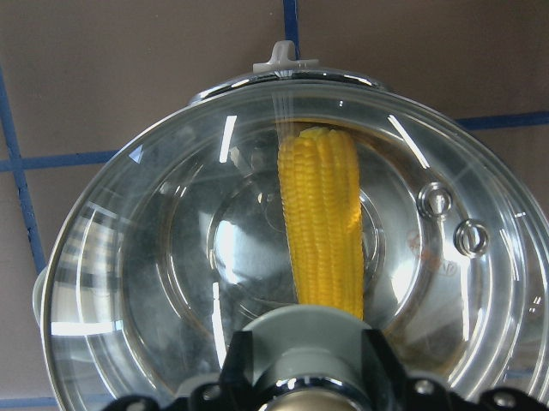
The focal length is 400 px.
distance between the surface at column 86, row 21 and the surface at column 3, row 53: 7.3 cm
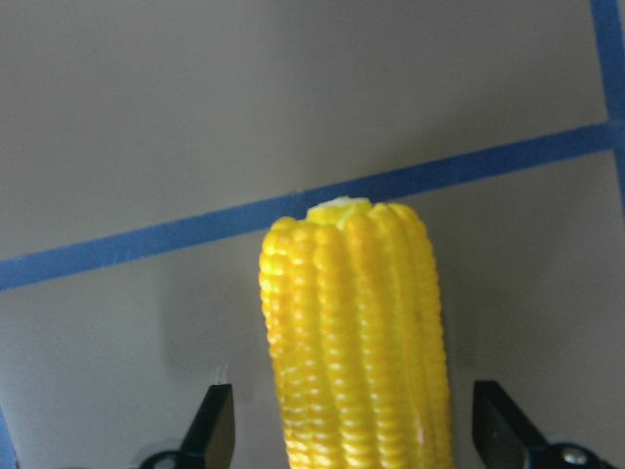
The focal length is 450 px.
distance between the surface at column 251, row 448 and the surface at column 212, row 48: 12.2 cm
